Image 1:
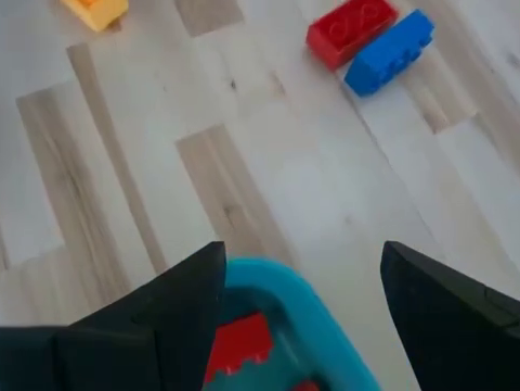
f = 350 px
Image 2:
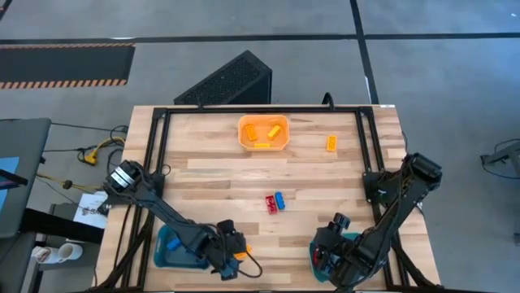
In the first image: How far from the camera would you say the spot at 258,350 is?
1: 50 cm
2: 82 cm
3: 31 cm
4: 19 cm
4
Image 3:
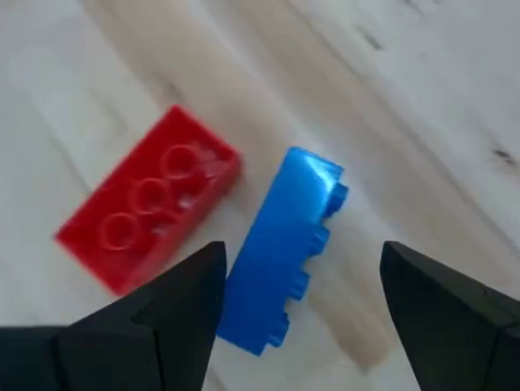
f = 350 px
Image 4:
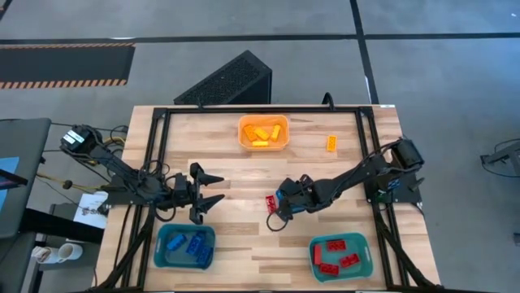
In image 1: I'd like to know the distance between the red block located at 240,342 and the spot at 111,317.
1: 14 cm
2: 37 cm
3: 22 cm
1
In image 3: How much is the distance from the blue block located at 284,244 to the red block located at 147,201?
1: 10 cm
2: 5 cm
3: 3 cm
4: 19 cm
2
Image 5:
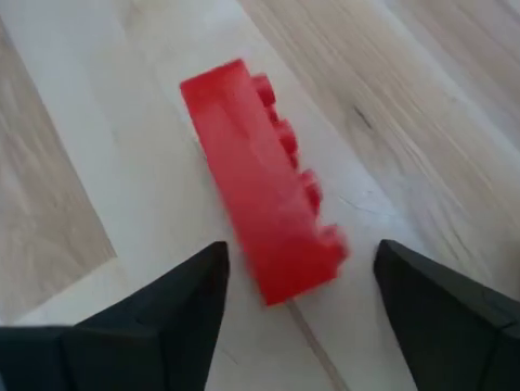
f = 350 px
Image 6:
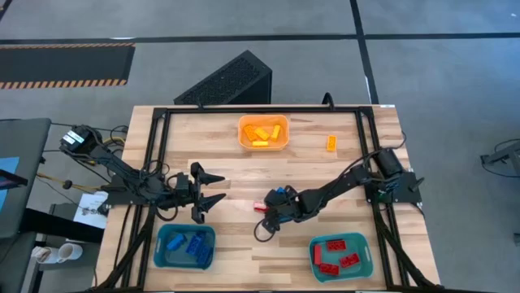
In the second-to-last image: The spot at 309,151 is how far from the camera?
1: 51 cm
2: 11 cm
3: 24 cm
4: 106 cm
2
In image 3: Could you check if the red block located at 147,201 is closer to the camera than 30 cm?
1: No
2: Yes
2
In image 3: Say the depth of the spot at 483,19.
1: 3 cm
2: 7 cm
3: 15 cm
3
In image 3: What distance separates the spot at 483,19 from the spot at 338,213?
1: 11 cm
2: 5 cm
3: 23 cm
1
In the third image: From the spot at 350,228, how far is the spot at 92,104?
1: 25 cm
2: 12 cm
2
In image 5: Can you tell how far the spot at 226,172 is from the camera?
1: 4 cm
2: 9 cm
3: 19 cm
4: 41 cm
2
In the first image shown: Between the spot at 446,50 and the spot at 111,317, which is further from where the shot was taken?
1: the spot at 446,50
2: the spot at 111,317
1
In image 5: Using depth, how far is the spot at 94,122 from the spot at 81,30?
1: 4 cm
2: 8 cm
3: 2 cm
1
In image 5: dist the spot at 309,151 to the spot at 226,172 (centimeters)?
4 cm
